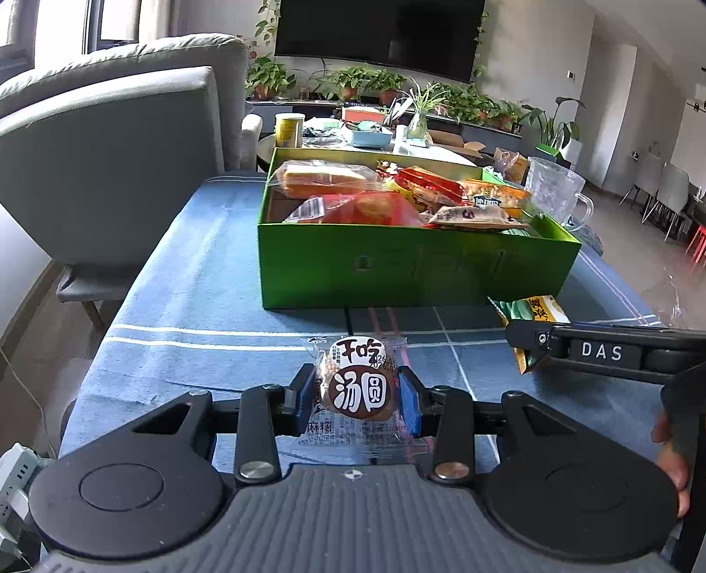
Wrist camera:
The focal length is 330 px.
Distance of the surface at (x=559, y=113) from the lens, in centimetres? No need to be exact. Digits only.
Answer: 248
Looking at this photo, is the surface at (x=606, y=386) farther from the camera than the surface at (x=517, y=213)?
Answer: No
I'd like the distance from the camera to the surface at (x=332, y=237). (Unit: centimetres) No need to be exact. Digits only.
Answer: 21
How far away does the surface at (x=464, y=410) sit from the point where this was shot, in centimetres? No need to be exact. Digits only.
Answer: 8
Give me the depth of the surface at (x=326, y=23). (Unit: centimetres) No need to be exact. Digits only.
Answer: 180
Estimate the camera's range to the surface at (x=492, y=145). (Unit: centimetres) No need to be exact. Digits only.
Answer: 243
Say how far the surface at (x=606, y=386) is from the surface at (x=559, y=113). (Unit: centimetres) No need to be exact. Digits only.
Answer: 342
